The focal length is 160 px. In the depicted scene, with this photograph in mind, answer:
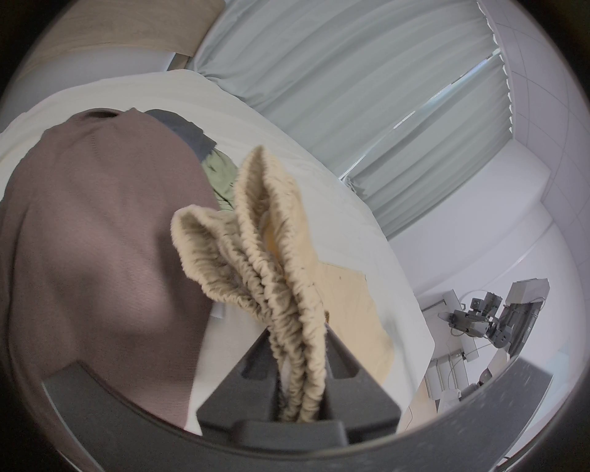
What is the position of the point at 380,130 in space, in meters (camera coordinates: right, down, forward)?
(0.680, -0.837, 1.031)

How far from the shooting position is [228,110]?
50.9cm

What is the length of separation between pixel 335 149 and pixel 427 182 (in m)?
1.200

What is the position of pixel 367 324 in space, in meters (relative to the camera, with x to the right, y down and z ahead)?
(0.157, 0.189, 0.297)

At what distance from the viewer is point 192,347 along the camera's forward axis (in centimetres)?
10.2

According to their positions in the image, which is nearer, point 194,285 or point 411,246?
point 194,285

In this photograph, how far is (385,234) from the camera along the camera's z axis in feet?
6.631

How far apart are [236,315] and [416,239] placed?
236.3 cm

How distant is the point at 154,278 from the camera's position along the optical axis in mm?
93

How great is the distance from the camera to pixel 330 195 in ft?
2.439

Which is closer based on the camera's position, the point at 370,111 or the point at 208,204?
the point at 208,204

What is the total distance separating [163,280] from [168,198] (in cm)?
8.7

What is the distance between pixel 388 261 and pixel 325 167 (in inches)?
34.05

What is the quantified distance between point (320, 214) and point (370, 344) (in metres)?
0.374

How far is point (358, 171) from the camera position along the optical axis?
134.2cm

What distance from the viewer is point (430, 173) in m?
1.342

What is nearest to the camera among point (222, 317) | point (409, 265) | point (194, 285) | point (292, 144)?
point (194, 285)

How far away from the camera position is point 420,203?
1.652 metres

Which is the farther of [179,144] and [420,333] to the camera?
[420,333]

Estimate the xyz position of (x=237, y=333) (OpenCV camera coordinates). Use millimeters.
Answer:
(-63, 108, 153)

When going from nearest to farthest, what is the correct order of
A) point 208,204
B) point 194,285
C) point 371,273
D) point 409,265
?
point 194,285 < point 208,204 < point 371,273 < point 409,265

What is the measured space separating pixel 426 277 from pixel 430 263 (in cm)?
18.0

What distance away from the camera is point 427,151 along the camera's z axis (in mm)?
1129
